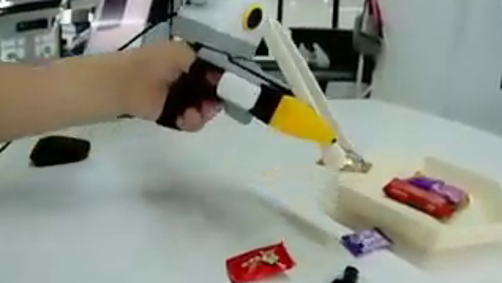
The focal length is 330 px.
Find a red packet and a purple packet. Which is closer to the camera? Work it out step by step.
Red packet: pixel (259, 264), depth ~ 23.4 cm
Purple packet: pixel (368, 241), depth ~ 26.7 cm
Comparison: 23.4 < 26.7
Answer: red packet
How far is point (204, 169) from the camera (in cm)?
42.7
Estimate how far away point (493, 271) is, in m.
0.231
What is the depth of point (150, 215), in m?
0.311
